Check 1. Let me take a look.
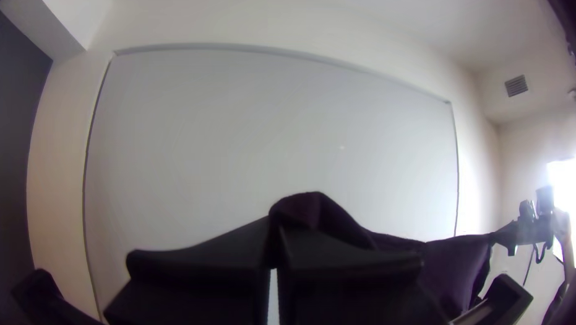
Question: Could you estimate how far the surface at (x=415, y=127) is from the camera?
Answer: 873 millimetres

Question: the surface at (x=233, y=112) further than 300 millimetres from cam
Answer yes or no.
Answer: Yes

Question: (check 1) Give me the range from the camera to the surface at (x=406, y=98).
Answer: 882 millimetres

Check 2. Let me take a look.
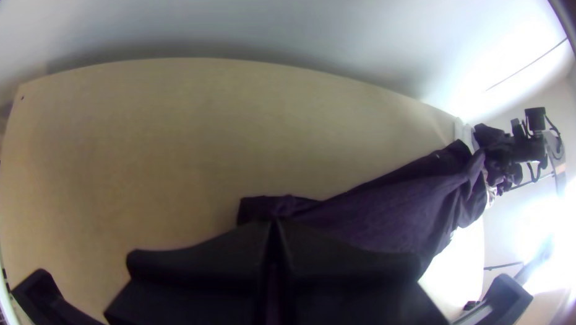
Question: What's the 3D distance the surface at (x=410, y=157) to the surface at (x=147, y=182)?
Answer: 415 millimetres

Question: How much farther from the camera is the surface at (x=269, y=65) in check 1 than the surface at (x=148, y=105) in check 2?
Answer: 563 millimetres

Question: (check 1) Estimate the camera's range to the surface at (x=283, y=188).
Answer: 708 millimetres

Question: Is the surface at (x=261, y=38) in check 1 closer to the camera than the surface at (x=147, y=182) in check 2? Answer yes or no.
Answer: No

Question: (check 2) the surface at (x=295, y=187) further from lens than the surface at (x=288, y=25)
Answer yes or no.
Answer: No

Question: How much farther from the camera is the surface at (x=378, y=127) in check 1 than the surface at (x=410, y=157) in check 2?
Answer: 460 millimetres

